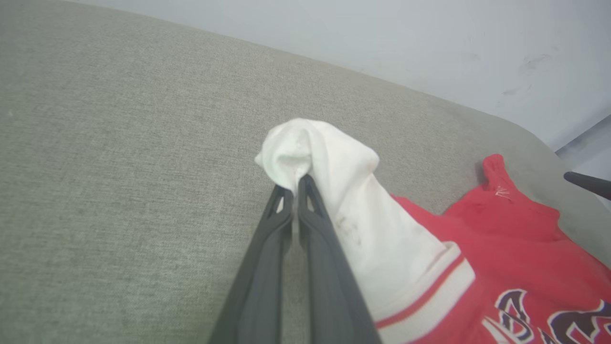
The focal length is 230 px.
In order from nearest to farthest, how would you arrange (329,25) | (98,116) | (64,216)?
(64,216)
(98,116)
(329,25)

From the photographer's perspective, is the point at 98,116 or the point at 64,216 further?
the point at 98,116

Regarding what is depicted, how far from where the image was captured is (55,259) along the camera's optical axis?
0.12m

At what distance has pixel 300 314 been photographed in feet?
0.47

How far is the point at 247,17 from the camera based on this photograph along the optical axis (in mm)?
498

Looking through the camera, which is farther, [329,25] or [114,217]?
[329,25]

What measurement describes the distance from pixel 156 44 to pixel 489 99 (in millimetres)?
879

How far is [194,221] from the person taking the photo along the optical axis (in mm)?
156

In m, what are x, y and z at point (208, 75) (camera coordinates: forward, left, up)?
(0.266, 0.109, 0.101)

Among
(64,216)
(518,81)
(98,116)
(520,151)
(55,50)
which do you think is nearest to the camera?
(64,216)

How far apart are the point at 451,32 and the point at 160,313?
73.5 cm

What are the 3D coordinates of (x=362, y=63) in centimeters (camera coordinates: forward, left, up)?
(59.8, -14.8, 25.6)

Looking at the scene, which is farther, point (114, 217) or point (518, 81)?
point (518, 81)

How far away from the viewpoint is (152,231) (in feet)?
0.47

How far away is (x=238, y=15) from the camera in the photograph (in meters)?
0.49

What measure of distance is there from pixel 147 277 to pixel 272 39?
21.12 inches

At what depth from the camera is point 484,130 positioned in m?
0.41

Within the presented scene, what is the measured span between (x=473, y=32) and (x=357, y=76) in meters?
0.40

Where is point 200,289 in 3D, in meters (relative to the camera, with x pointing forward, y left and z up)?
(0.134, 0.061, -0.074)

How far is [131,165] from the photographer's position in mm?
166

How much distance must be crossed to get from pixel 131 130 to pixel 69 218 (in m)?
0.08

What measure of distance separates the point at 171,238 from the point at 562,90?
3.618 feet

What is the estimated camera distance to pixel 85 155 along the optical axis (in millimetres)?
160
